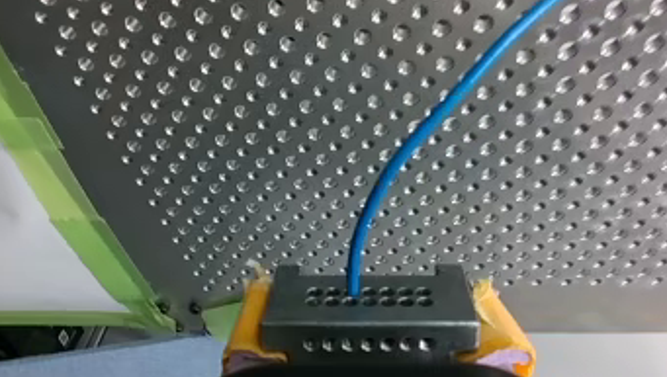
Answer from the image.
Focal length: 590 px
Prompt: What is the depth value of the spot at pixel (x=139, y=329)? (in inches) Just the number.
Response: 22

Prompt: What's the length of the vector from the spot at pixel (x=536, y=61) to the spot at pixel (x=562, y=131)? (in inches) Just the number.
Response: 2

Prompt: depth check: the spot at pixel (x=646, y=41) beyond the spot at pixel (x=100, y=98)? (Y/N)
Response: N

